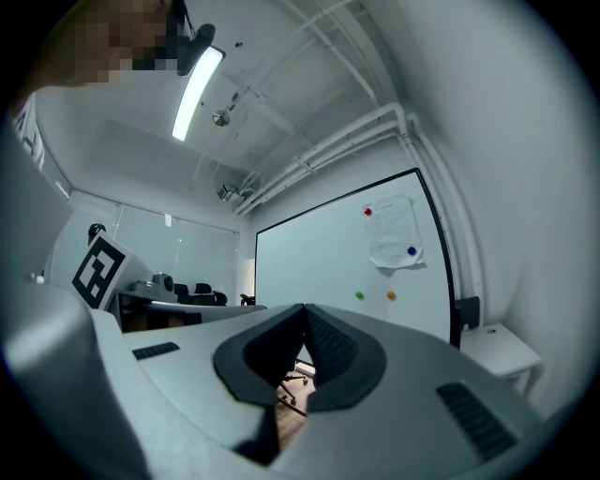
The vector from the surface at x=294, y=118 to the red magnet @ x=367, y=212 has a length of 2.3m.
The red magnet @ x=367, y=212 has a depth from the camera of 0.6m.
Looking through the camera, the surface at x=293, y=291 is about 0.8m away.
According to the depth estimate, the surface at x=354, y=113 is 1.5m from the camera.
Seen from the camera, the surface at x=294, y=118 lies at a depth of 1.9m.
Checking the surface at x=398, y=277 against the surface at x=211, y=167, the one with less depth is the surface at x=398, y=277.
